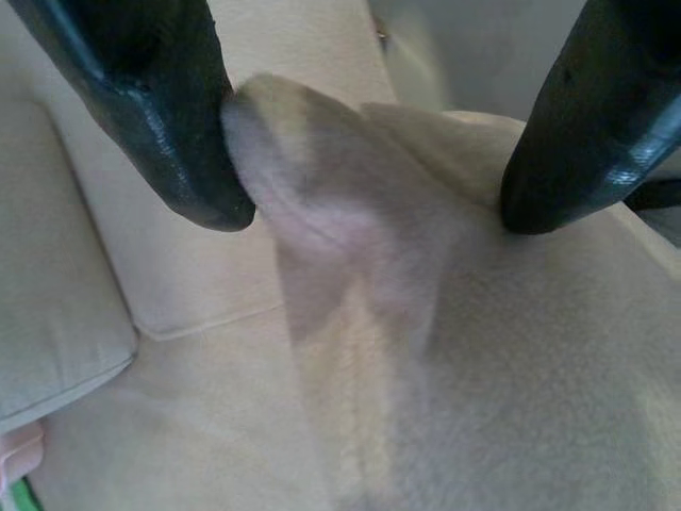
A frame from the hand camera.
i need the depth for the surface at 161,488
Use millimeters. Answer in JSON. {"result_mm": 340}
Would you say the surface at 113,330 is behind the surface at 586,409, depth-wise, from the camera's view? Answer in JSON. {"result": true}
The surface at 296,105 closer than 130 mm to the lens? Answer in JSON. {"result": true}
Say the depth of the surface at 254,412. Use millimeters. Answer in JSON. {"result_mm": 283}
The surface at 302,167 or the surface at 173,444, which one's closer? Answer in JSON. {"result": "surface at 302,167"}
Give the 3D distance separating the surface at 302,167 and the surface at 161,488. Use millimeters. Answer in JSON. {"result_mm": 357}
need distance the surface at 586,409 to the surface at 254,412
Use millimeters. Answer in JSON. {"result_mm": 236}
